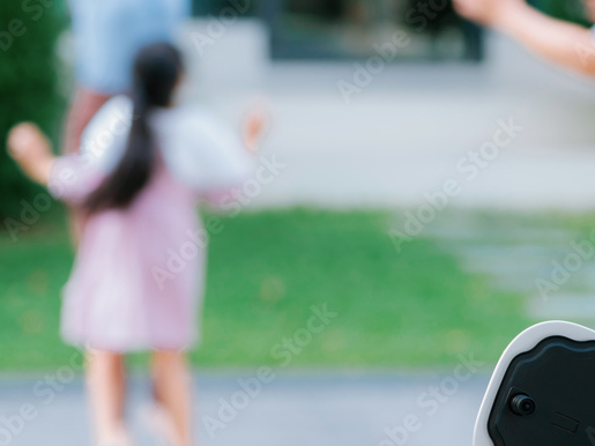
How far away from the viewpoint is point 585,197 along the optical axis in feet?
75.0

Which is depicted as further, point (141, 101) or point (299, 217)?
point (299, 217)

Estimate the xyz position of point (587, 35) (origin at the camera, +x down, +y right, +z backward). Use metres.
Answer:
(-0.53, 0.81, -8.16)

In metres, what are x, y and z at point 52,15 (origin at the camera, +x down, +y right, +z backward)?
(-1.40, -1.65, -19.66)

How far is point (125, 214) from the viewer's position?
31.9 feet

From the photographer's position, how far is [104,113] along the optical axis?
10.0 metres

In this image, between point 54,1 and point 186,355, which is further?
point 54,1

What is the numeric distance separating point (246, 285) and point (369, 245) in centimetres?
249

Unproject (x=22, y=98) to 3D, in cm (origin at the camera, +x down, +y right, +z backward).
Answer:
(-82, -182, -1934)

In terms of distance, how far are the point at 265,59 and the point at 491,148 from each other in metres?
2.90

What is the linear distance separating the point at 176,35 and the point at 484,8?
4.20 m

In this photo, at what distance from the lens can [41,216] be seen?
69.3ft

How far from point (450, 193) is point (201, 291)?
6.90 metres

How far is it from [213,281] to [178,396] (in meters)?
7.37

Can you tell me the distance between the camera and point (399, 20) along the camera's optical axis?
96.1 ft

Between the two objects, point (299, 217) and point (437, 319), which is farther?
point (299, 217)

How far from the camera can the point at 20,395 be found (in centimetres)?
1239

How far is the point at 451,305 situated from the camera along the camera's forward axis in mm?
16071

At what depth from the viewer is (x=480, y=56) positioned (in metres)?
28.5

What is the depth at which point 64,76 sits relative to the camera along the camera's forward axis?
20.4 meters

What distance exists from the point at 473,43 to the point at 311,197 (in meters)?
5.98

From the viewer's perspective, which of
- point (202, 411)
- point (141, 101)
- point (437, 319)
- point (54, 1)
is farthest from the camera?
point (54, 1)

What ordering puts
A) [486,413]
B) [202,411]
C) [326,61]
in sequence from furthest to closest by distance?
1. [326,61]
2. [202,411]
3. [486,413]
